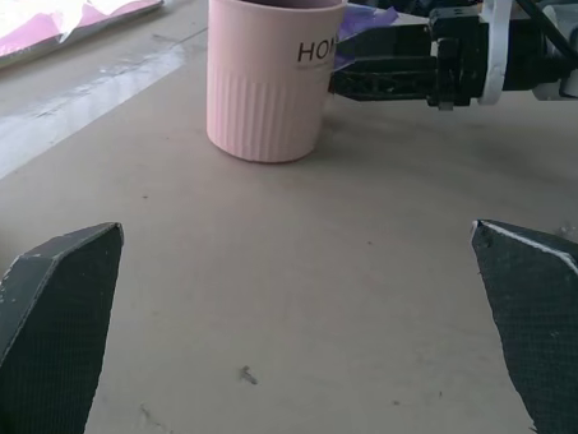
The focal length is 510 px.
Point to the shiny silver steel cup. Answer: Not found.
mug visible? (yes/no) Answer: Yes.
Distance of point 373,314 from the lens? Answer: Approx. 22.7 cm.
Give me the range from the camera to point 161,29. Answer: Approx. 49.6 cm.
